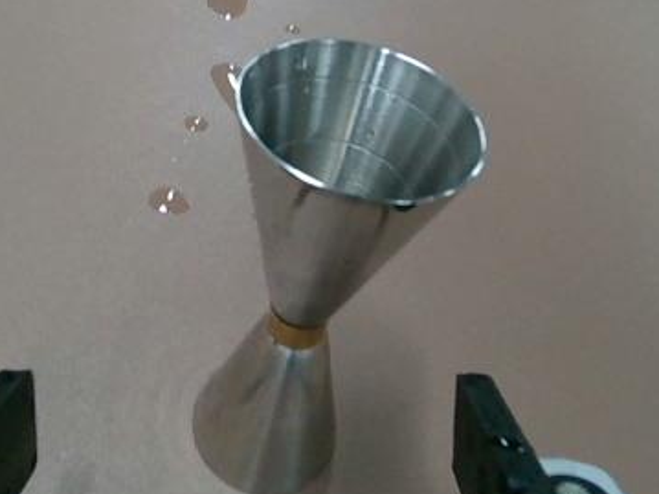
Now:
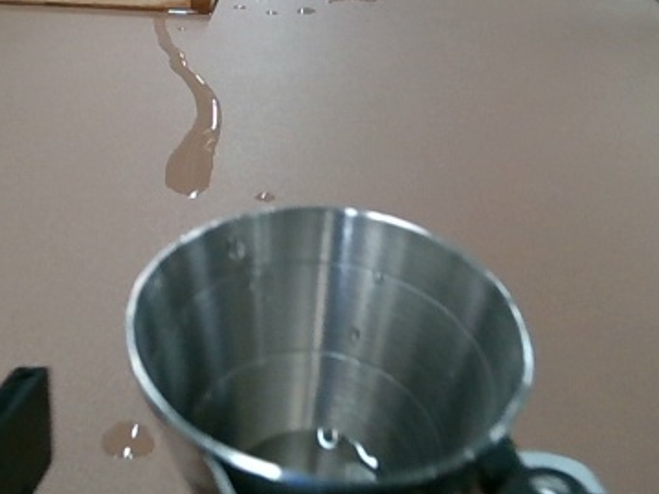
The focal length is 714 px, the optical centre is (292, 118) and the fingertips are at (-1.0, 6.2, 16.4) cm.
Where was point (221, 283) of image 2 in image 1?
[293, 82]
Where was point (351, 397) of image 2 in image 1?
[360, 176]
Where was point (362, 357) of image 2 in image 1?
[373, 149]
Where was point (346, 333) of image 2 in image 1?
[364, 133]
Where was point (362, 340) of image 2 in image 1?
[375, 139]
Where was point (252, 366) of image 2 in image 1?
[303, 142]
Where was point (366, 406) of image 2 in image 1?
[369, 182]
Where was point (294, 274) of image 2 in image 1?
[341, 87]
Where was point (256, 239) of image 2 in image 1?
[320, 58]
